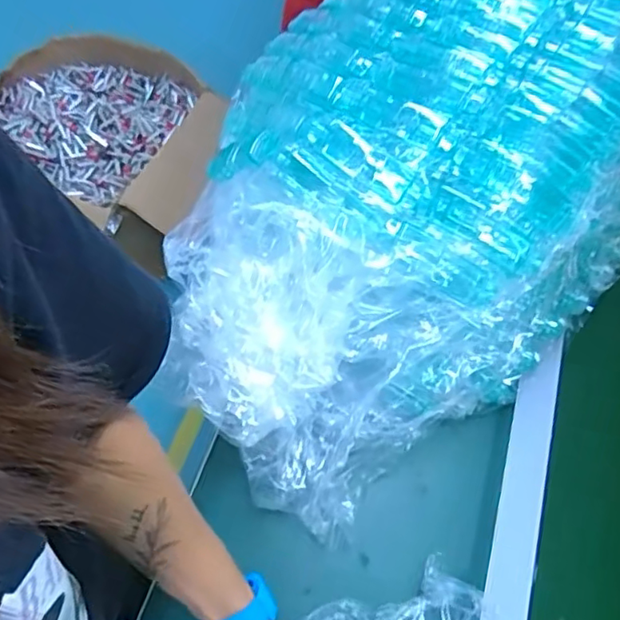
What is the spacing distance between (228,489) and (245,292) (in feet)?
0.800

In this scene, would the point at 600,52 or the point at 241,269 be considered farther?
the point at 600,52

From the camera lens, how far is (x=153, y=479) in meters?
0.379

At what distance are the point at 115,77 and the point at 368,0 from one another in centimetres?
134.3

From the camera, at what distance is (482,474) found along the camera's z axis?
592mm

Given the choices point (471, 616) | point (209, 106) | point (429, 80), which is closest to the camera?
point (471, 616)

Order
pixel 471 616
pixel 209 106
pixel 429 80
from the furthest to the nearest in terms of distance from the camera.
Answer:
pixel 209 106, pixel 429 80, pixel 471 616

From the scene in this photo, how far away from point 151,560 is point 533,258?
0.378m

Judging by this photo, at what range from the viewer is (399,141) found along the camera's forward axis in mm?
511

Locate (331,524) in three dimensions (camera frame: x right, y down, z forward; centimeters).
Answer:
(2.2, 20.8, 56.0)

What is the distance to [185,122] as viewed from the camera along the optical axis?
157.8cm

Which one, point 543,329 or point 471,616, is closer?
point 471,616

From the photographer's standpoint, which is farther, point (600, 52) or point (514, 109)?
point (600, 52)

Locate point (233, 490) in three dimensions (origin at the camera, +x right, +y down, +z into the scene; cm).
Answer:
(-8.1, 19.5, 62.6)

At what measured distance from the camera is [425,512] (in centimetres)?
58.0

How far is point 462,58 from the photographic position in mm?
551

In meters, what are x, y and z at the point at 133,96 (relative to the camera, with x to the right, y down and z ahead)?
(-0.516, -0.629, 1.714)

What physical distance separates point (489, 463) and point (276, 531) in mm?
235

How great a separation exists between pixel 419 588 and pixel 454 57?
502 millimetres

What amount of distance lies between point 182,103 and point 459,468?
4.571 ft

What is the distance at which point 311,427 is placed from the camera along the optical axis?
552mm

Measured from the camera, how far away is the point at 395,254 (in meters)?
0.506

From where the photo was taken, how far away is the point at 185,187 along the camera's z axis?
1559mm
